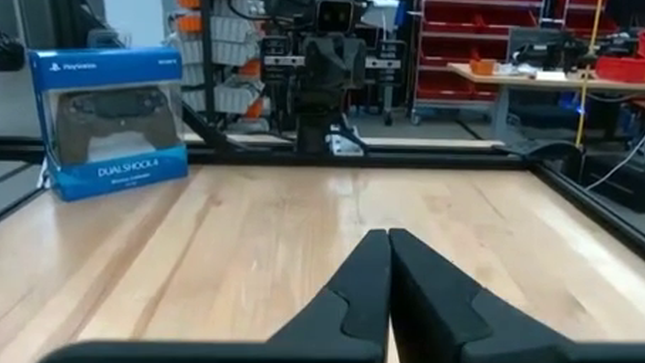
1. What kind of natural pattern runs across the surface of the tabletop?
Woodgrain
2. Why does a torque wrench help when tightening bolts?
It lets you tighten a bolt to a set torque, which helps avoid over- or under-tightening.
3. Estimate depth: the surface at (27, 142). I need it in inches. Leave out the unit.
29.7
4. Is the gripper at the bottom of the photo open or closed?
It is closed
5. From this vantage point, how far off is the blue box at (110, 121)? I need it in inches. Leave out the unit.
23.7
6. How far from the camera would you say the surface at (343, 338) is? I need it in inches. Leave out the unit.
2.3
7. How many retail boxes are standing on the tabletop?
One
